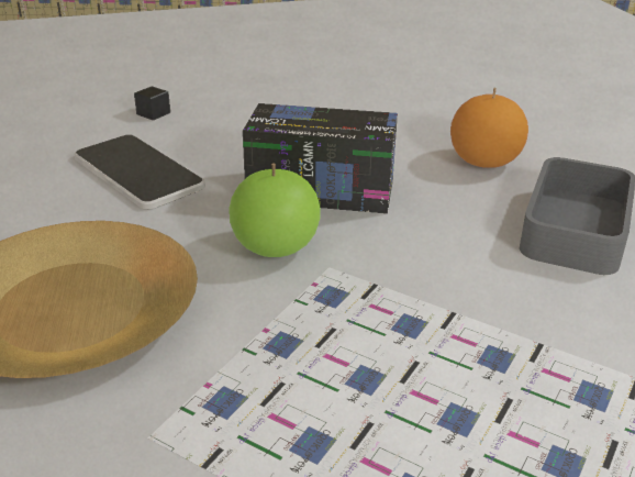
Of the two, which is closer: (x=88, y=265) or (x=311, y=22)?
(x=88, y=265)

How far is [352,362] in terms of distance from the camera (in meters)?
0.507

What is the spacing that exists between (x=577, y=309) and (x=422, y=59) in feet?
1.783

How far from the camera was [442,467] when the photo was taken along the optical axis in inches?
17.02

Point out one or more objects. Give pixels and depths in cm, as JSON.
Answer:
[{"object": "phone", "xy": [140, 172], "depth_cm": 71.7}, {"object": "box", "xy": [326, 152], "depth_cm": 64.7}, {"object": "cube", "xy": [152, 102], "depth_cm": 82.6}, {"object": "tray", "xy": [582, 209], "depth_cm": 67.4}]

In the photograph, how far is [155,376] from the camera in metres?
0.494

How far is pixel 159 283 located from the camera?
1.854ft

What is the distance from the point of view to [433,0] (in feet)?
4.130

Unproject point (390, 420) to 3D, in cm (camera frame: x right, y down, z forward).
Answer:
(4.5, 11.2, 46.3)

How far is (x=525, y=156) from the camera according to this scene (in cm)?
76.9

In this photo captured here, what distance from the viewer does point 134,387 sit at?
48.5cm

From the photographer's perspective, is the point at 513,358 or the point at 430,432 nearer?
the point at 430,432

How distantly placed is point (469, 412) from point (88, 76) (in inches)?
27.27

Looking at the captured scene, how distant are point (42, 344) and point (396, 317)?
24.8 centimetres

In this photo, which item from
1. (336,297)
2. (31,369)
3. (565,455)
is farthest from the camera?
(336,297)

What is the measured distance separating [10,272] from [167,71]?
46.0cm

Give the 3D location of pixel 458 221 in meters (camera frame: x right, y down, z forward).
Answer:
(0.124, -0.015, 0.661)

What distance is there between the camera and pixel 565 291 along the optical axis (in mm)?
575
